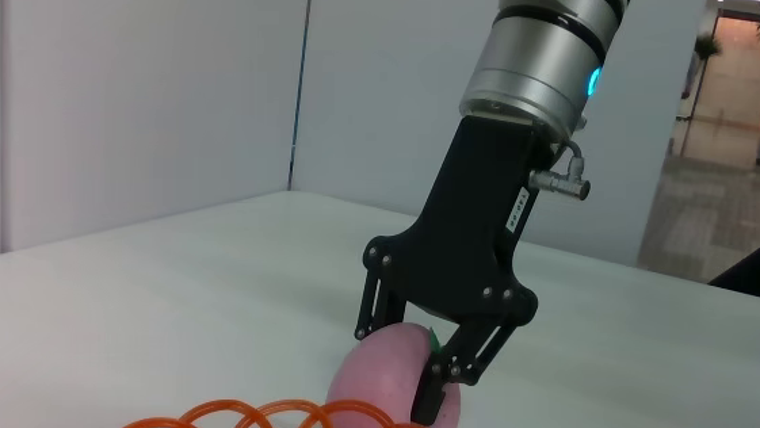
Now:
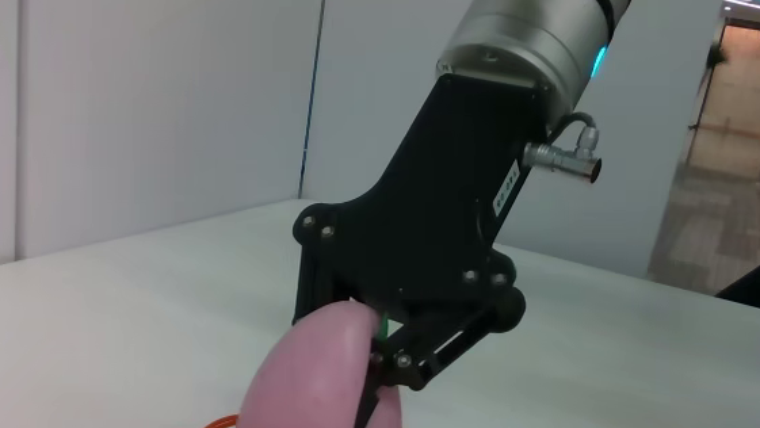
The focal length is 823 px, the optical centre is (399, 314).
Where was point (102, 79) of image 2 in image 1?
[86, 70]
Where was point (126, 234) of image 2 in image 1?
[114, 227]
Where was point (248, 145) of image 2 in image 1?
[236, 137]
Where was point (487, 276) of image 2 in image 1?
moved
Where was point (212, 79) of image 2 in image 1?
[198, 70]
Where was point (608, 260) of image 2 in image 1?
[599, 249]
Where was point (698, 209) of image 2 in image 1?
[692, 200]
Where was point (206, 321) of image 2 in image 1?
[193, 311]
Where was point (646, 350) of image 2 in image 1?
[635, 336]
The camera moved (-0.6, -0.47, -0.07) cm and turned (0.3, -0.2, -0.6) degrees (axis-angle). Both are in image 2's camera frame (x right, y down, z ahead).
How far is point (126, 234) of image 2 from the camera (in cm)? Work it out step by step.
Same point in image 1: (114, 227)
Lens distortion: small
Without the rotation = (114, 227) rotated by (-0.3, 0.2, 0.6) degrees = (118, 228)
Parallax in x = 118 − 126 = -8 px, too small to triangulate
Depth by eye ≈ 64.9 cm
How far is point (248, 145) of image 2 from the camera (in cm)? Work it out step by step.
Same point in image 1: (236, 137)
Lens distortion: small
Without the rotation = (236, 137) rotated by (-0.3, 0.2, 0.6) degrees = (241, 140)
Parallax in x = 241 − 248 = -7 px, too small to triangulate
Depth by eye ≈ 76.2 cm
